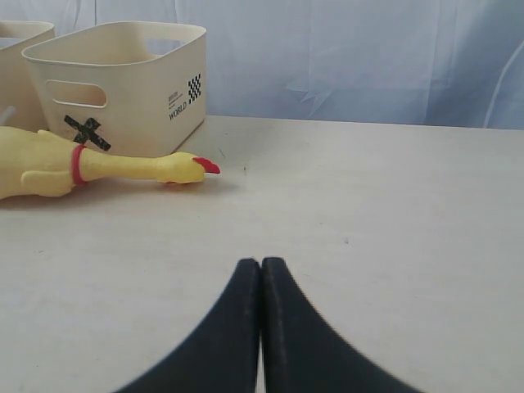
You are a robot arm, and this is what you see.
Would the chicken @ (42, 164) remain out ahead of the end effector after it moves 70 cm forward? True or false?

False.

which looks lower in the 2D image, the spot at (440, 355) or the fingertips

The spot at (440, 355).

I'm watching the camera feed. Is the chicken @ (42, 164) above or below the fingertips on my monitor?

Above.

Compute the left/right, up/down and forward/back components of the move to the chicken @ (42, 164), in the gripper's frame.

Left by 24 cm, down by 7 cm, forward by 33 cm.

